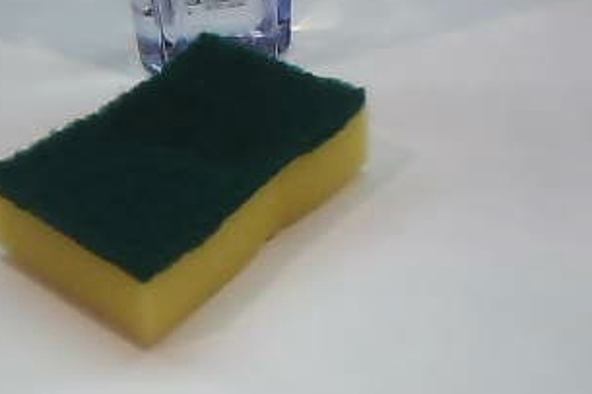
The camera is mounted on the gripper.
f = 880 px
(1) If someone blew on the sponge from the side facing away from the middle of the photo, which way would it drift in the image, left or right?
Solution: right
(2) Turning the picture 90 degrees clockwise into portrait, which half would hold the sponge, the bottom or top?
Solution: top
